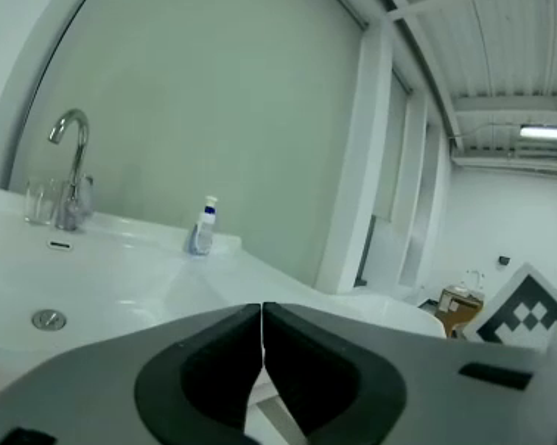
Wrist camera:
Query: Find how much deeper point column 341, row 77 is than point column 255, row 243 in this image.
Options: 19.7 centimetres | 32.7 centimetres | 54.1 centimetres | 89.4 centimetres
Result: 19.7 centimetres
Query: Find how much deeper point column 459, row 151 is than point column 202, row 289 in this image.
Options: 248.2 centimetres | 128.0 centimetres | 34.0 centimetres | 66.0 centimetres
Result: 248.2 centimetres
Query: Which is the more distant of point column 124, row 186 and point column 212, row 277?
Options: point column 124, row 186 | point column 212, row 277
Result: point column 124, row 186
